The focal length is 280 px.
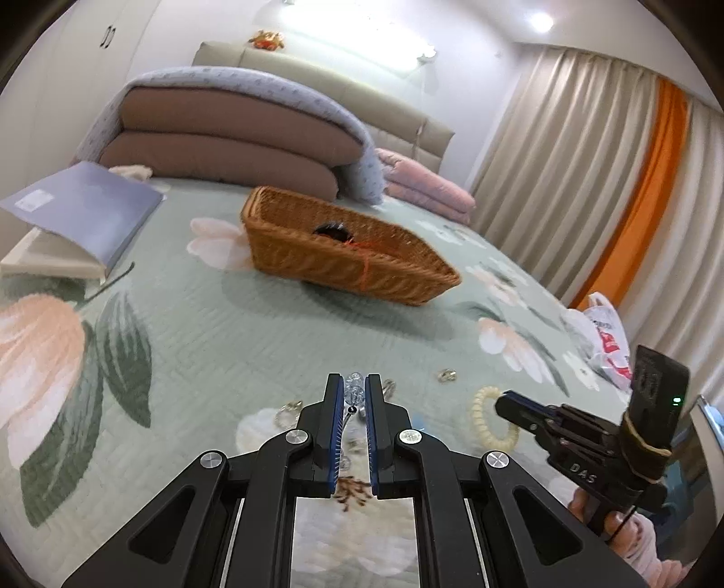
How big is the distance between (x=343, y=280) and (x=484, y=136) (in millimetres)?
2540

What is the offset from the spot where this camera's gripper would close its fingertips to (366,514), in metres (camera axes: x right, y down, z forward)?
(0.006, 0.090, 0.006)

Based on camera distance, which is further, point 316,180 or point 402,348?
point 316,180

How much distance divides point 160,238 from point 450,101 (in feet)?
7.731

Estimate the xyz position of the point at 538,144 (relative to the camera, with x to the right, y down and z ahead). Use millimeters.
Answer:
(1370, -1246, 1491)

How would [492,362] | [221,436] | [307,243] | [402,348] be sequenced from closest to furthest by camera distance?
[221,436] < [307,243] < [402,348] < [492,362]

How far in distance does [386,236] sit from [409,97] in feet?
6.216

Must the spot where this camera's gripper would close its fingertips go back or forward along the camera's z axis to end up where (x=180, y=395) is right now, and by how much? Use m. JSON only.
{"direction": "forward", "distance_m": 0.021}

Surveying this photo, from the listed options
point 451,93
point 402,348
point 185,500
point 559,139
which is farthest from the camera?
point 451,93

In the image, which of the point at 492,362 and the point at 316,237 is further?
the point at 492,362

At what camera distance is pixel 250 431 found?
155mm

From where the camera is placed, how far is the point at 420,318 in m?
0.364

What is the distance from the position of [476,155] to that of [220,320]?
2634 millimetres

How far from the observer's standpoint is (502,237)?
1.899m

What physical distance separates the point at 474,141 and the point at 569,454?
261.3cm

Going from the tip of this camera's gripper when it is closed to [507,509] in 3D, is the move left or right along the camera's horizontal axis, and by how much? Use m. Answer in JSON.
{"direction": "right", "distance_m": 0.033}

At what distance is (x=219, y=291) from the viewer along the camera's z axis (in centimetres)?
25.2

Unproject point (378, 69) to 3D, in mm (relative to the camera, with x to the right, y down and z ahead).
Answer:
(156, -1697, 1425)

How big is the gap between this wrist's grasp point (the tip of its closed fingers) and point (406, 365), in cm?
15.0

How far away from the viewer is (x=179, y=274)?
0.245 meters

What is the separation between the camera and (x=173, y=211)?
1.152ft

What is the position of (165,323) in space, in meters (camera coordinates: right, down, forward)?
(-0.156, 0.011, 0.191)

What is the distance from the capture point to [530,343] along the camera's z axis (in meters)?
0.458

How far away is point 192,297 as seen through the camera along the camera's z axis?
0.228 metres

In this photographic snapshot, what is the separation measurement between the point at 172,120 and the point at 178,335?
53.7 cm

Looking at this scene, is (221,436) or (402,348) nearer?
(221,436)

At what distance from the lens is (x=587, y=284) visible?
1.312 metres
